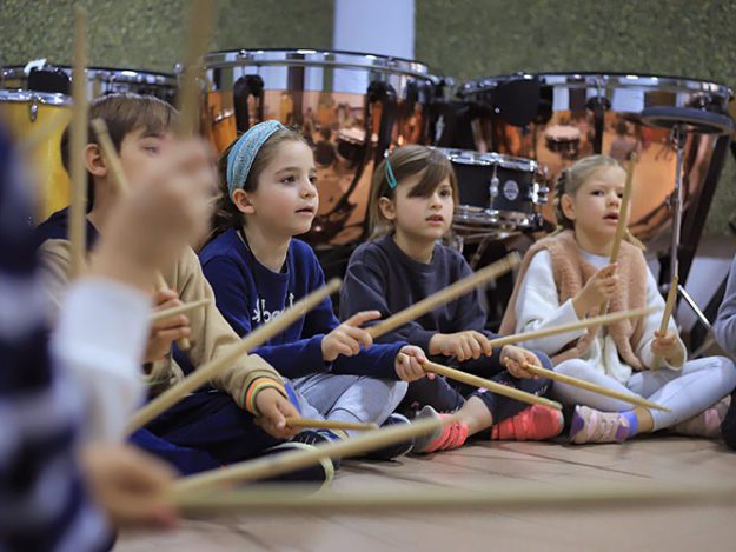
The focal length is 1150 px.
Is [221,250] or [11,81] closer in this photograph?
[221,250]

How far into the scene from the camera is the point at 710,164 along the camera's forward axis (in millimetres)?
3385

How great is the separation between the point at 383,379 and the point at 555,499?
154 cm

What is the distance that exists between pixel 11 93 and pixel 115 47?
1.68m

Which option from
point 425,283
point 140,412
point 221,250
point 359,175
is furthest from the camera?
point 359,175

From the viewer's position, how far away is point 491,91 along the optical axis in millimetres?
3373

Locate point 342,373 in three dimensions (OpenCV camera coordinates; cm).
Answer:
(-5, 18, 208)

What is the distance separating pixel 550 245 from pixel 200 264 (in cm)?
96

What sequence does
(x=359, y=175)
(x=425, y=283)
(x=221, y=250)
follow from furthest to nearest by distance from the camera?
(x=359, y=175), (x=425, y=283), (x=221, y=250)

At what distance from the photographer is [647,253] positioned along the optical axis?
3375mm

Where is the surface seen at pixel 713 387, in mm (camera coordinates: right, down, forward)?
(700, 227, 2356)

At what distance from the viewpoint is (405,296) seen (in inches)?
88.8

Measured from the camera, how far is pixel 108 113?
1.66 metres

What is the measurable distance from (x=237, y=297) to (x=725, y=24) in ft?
10.7

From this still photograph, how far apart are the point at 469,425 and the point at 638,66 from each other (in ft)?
8.96

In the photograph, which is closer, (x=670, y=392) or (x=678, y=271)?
(x=670, y=392)

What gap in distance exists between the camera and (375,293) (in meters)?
2.19

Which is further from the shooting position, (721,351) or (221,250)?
(721,351)

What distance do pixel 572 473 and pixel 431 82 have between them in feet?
5.46

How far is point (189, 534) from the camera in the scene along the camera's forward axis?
1412mm

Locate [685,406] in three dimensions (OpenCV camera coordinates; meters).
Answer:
(0.64, 0.27, 2.35)

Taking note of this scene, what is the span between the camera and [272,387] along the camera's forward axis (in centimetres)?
157

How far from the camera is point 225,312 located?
1.84 metres
